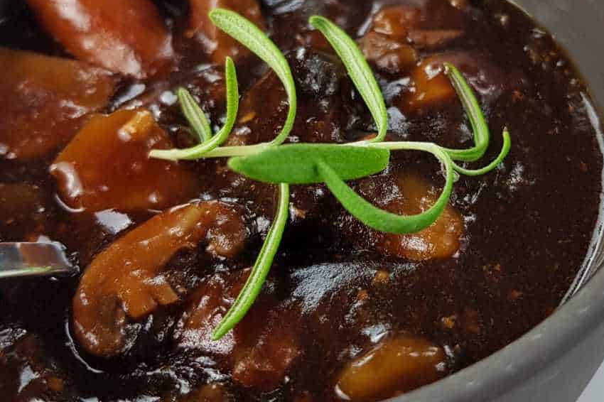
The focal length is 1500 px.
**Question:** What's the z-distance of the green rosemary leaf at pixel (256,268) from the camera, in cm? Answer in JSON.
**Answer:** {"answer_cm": 25.2}

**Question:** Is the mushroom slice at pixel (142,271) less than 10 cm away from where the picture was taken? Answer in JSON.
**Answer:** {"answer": false}

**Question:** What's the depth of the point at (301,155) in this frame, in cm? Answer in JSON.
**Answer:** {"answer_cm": 24.6}

